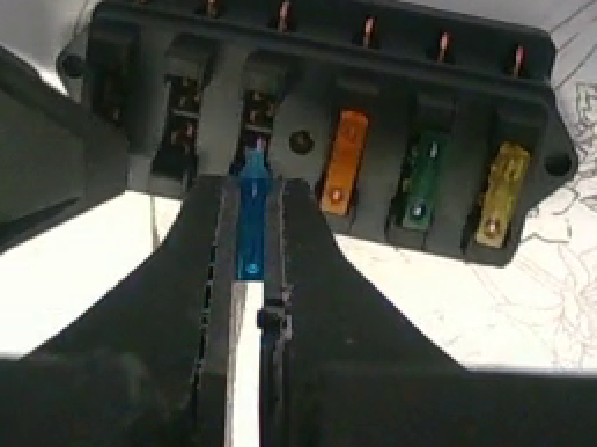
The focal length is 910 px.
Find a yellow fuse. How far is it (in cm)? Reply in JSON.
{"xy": [510, 167], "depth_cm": 17.1}
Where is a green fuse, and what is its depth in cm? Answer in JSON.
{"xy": [422, 167], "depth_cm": 17.3}
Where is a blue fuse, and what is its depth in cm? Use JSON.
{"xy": [246, 235], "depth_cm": 11.7}
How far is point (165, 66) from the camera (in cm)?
17.5
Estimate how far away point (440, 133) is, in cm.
17.3
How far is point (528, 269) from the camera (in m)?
0.21
